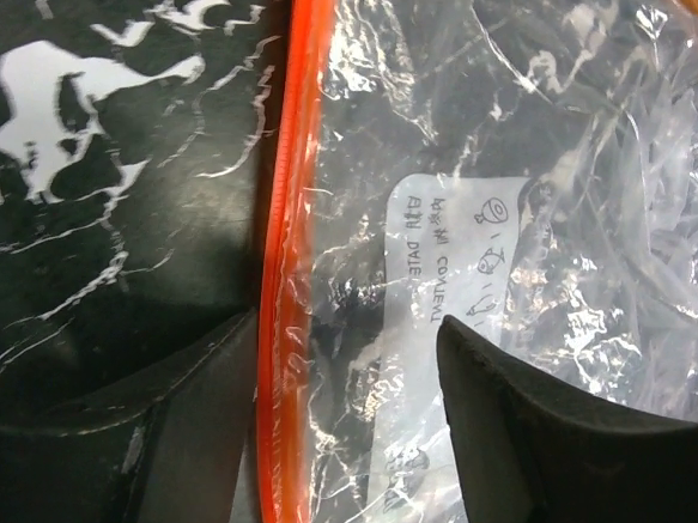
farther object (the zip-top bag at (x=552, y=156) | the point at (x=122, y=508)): the zip-top bag at (x=552, y=156)
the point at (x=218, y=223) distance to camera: 0.142 meters
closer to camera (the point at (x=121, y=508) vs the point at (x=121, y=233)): the point at (x=121, y=508)
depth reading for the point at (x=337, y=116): 0.152 meters
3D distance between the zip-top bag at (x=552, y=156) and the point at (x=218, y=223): 0.139 meters
